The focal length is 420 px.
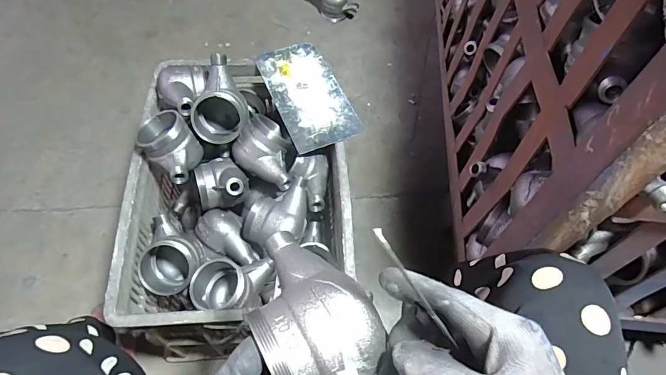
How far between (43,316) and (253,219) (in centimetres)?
57.7

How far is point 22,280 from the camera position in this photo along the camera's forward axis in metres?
0.951

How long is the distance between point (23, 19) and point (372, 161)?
135.1 cm

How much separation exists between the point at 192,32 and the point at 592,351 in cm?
142.4

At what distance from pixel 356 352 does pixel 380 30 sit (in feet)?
4.373

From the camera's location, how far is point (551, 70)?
1.741 ft

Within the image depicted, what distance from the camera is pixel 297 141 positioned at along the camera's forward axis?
0.726 meters

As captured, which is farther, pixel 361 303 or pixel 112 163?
pixel 112 163

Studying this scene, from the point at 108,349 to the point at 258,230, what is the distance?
282 mm

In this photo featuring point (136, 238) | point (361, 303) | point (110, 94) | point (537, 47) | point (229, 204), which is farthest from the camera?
point (110, 94)

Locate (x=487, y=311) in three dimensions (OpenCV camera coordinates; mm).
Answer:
(92, 74, 250)

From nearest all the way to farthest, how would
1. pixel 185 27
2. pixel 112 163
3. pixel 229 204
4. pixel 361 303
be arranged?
pixel 361 303, pixel 229 204, pixel 112 163, pixel 185 27

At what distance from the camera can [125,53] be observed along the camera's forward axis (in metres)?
1.362

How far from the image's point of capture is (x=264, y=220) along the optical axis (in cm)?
69.9

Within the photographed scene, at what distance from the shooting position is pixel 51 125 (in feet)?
3.973

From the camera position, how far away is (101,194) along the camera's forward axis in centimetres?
107.5

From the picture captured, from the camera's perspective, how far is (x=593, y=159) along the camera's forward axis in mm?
404

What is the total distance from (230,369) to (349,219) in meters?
0.401

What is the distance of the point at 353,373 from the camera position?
0.269m

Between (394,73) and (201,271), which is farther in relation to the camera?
(394,73)

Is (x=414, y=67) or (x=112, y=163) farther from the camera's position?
(x=414, y=67)

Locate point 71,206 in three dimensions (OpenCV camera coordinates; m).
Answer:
(-0.671, 0.049, 1.072)

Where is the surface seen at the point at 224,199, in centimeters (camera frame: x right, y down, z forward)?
(-19.5, 2.2, 74.9)
